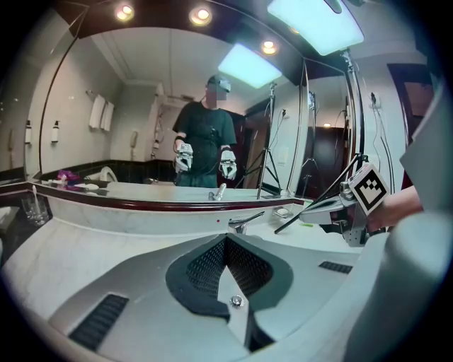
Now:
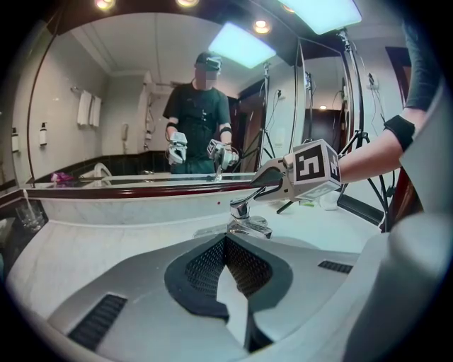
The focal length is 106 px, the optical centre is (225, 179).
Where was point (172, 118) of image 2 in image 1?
[181, 132]
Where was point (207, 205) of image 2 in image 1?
[207, 222]
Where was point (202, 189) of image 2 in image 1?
[203, 206]
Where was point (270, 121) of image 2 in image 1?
[273, 140]
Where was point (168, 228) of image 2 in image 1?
[169, 241]
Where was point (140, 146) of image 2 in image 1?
[147, 154]
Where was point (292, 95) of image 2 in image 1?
[296, 115]
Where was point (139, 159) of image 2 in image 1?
[145, 166]
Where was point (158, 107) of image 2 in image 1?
[168, 118]
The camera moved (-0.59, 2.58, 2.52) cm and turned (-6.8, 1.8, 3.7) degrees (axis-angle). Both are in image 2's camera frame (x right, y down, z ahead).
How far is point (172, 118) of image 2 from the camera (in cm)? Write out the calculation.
In image 1: (181, 132)
Lens distortion: too large to triangulate
Depth by eye: about 69.2 cm
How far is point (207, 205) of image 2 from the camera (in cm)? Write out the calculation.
In image 1: (207, 222)
Lens distortion: small
Without the rotation = (207, 222) rotated by (6.8, -1.8, -3.7) degrees = (207, 209)
Disparity in y = 209 - 205 = 4 px, too small to triangulate
Depth by eye: about 36.3 cm
